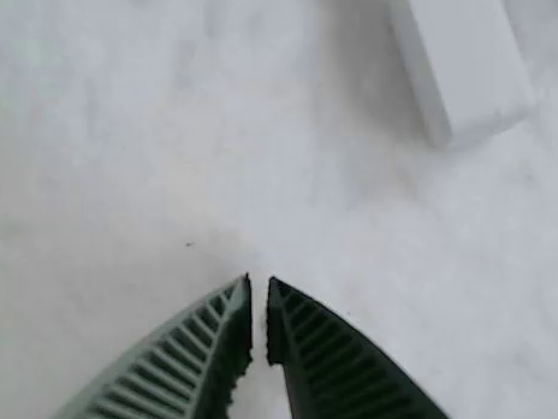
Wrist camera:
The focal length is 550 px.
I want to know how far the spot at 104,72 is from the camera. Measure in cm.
Its depth is about 15.7 cm.
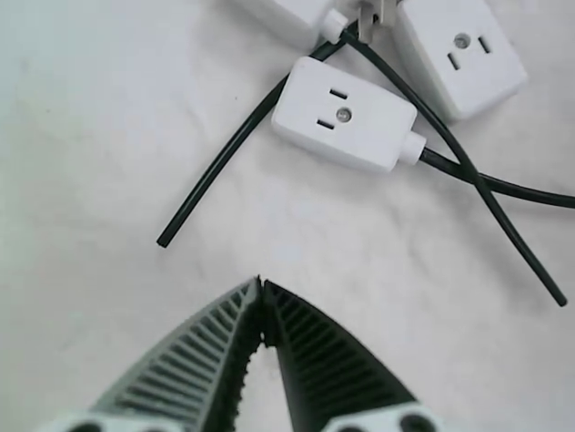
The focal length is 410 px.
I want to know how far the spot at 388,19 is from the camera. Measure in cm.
Its depth is about 14.6 cm.
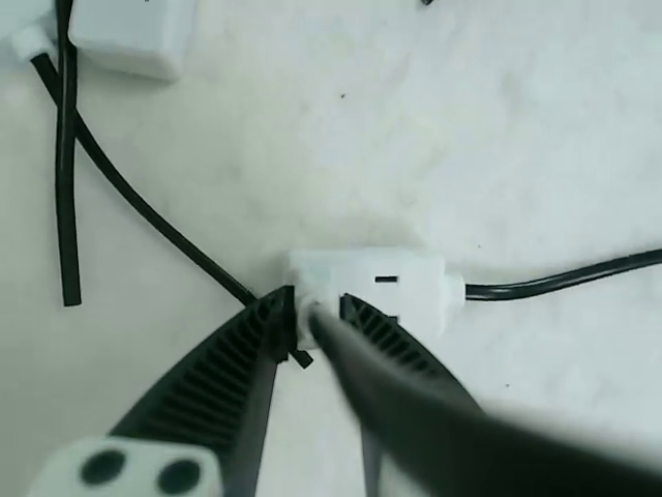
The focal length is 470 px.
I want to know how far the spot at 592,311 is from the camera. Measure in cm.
Its depth is about 16.0 cm.
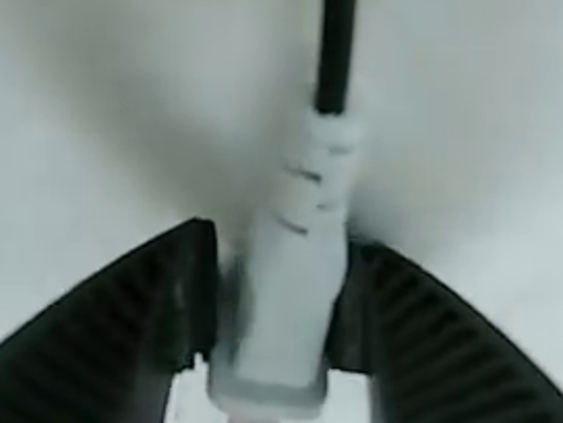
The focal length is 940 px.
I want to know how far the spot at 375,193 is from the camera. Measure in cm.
Its depth is about 11.4 cm.
